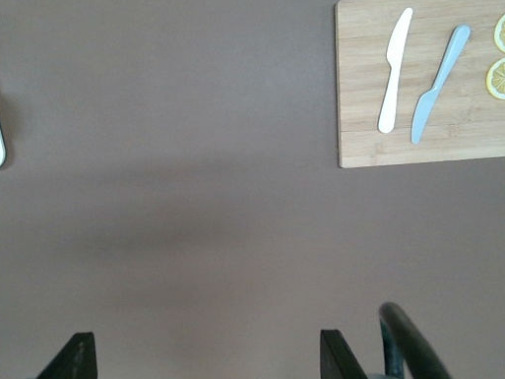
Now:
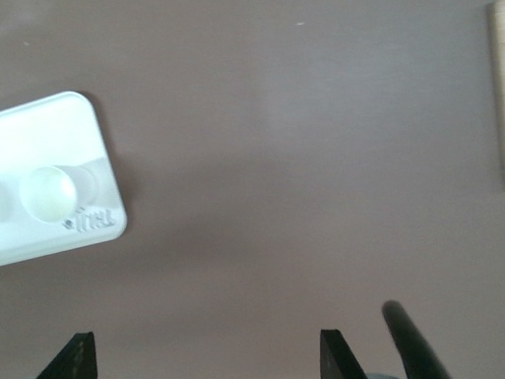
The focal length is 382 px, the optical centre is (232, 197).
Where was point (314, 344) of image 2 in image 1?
[169, 285]
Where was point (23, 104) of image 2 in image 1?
out of view
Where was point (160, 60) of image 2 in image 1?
[47, 10]
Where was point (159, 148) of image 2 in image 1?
[41, 92]
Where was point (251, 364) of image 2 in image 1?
[112, 300]
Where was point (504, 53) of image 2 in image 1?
[341, 48]
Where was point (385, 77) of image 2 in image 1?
[245, 54]
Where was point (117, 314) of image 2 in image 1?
out of view
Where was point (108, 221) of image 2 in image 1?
out of view
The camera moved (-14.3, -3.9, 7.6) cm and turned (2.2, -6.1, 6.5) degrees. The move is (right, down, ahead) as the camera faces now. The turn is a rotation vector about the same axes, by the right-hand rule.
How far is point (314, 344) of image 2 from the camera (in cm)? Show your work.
In image 1: (169, 285)
Lens distortion: small
Without the rotation = (169, 285) rotated by (-2.2, 6.1, -6.5) degrees = (221, 304)
Disparity in x = 221 − 314 = -93 px
Pixels from centre = 221 − 232 = -11 px
Depth = (focal length × move right − pixels from centre × move ahead) ÷ disparity = (382 × (-14.3) − (-11) × 7.6) ÷ (-93) = (-5462.6 − (-83.6)) ÷ (-93) = -5379 ÷ (-93) = 57.8 cm
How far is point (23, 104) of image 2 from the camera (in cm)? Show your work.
In image 1: out of view, so can't triangulate
Depth by eye ≈ 54.3 cm
